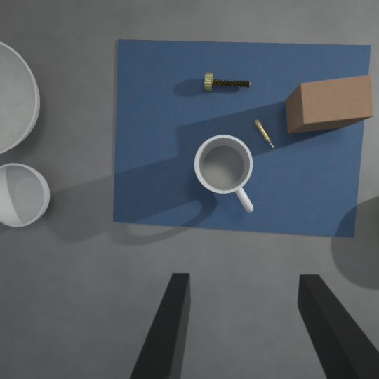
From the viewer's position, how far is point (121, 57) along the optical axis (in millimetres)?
405

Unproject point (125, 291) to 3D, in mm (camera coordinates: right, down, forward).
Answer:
(-99, 161, 430)

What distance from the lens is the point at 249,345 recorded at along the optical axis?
0.410 meters

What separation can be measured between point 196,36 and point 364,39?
0.238 meters

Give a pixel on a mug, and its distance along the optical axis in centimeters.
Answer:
(224, 166), 39.1 centimeters

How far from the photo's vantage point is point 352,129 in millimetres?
368

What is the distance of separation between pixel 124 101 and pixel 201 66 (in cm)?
12.6

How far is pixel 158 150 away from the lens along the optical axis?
0.407 metres

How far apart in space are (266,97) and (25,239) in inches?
17.15

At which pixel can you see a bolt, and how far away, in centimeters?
(222, 82), 37.4 centimeters

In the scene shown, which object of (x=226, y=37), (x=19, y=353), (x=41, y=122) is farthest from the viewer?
(x=19, y=353)

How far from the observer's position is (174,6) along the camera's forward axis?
393 mm

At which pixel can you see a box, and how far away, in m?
(329, 104), 0.298 m

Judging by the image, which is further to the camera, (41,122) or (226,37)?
(41,122)

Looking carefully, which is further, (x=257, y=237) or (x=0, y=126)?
(x=0, y=126)

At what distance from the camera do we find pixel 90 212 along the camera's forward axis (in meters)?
0.429

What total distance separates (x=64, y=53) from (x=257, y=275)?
446mm

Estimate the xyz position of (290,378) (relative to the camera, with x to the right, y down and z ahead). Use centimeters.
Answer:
(15.7, 29.2, 40.5)

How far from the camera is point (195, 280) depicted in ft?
1.360

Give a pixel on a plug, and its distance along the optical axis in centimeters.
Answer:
(263, 132), 37.6 centimeters

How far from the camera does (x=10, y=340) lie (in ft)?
1.512
